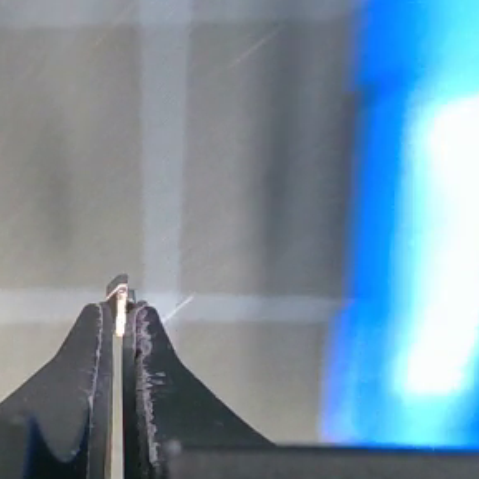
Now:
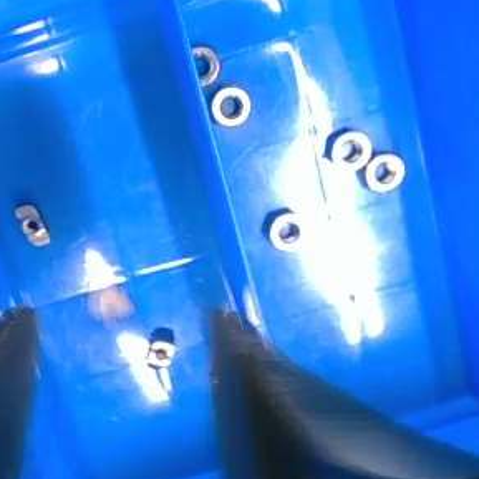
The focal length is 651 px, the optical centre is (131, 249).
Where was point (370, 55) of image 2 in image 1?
out of view
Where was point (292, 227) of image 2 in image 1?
out of view
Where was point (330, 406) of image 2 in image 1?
on the gripper
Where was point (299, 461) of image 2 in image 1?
on the gripper
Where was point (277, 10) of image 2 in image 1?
out of view
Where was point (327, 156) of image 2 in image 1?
out of view
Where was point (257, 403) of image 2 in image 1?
on the gripper
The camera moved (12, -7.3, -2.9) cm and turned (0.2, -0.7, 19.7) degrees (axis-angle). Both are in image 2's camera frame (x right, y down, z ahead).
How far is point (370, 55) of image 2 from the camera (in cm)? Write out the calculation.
Match in image 1: out of view, so can't triangulate
Depth ≈ 22.8 cm
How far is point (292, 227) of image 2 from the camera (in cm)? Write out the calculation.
Match in image 1: out of view, so can't triangulate
Depth ≈ 24.2 cm
